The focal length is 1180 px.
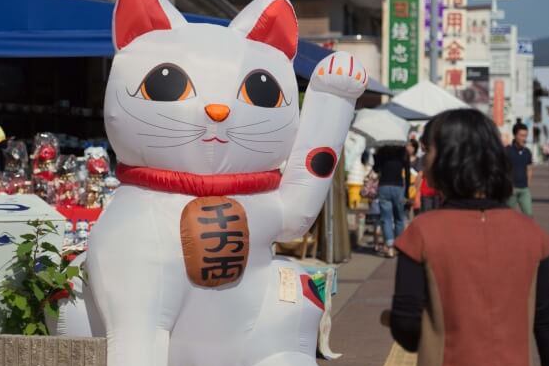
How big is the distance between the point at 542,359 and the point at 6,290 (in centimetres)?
340

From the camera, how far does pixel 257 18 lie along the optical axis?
21.0 ft

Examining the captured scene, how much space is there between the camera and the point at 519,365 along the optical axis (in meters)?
3.73

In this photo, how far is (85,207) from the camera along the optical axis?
904cm

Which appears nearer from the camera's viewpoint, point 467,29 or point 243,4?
point 243,4

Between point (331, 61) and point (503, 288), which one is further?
point (331, 61)

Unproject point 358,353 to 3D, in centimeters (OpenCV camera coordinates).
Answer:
(66, 135, 932)

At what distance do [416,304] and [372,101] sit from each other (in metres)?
33.1

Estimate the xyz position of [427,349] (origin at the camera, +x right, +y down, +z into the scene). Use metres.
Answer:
(0.48, 0.52, 3.71)

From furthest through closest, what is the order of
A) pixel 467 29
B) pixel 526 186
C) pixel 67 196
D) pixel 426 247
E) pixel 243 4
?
pixel 467 29 → pixel 243 4 → pixel 526 186 → pixel 67 196 → pixel 426 247

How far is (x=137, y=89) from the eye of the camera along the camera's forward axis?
19.8 feet

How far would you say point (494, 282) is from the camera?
3.70 m

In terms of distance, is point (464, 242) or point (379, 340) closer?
point (464, 242)

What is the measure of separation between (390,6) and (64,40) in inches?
962

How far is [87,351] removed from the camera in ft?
18.9

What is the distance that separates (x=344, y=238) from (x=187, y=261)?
957 cm

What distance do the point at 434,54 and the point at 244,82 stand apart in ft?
76.1

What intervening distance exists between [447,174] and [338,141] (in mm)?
2943

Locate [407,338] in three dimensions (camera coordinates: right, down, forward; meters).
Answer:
(0.42, 0.49, 3.73)

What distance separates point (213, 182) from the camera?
6038 millimetres

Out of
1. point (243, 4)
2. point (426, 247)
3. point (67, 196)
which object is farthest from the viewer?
point (243, 4)

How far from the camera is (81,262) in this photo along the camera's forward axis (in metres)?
6.32

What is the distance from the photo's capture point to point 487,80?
161ft
